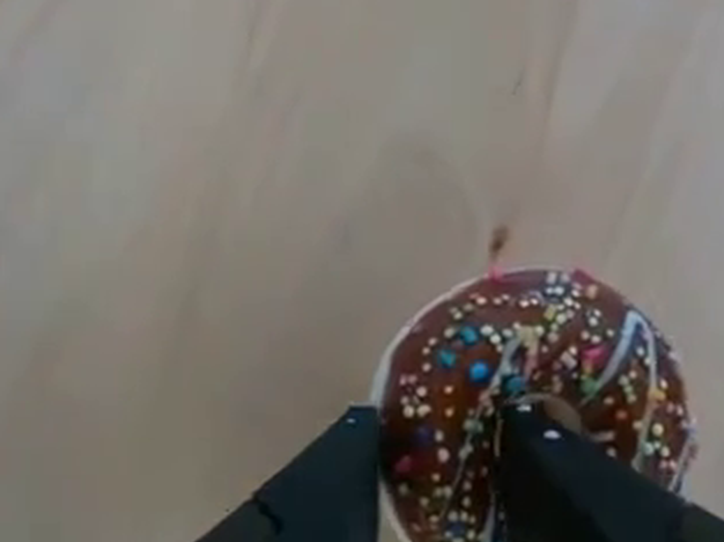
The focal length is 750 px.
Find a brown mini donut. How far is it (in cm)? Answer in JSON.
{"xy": [533, 334], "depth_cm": 9.8}
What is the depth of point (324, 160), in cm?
12.4
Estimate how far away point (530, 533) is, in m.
0.071
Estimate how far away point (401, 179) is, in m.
0.127
